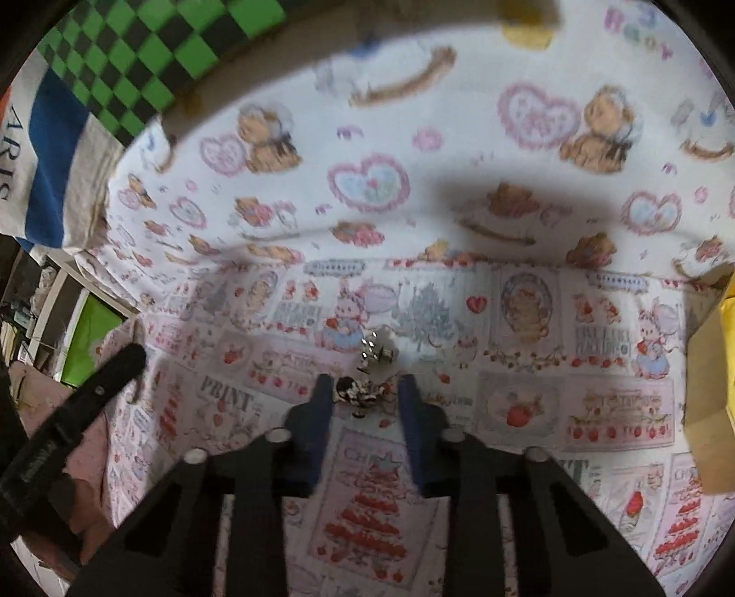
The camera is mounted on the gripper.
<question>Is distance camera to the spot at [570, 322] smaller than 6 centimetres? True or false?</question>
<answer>False.</answer>
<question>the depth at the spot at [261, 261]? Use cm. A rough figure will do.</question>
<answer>21</answer>
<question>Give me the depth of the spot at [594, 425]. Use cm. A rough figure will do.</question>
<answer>9</answer>
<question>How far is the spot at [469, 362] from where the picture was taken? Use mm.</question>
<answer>125</answer>
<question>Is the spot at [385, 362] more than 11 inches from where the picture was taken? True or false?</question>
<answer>False.</answer>
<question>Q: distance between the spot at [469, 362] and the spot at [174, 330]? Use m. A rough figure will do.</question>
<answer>0.26</answer>
